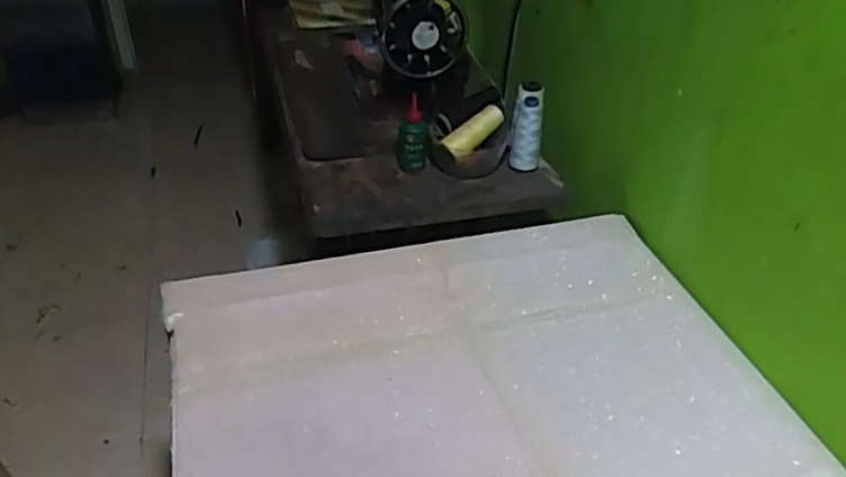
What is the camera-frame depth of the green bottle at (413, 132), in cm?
103.2
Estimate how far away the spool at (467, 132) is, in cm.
103.6
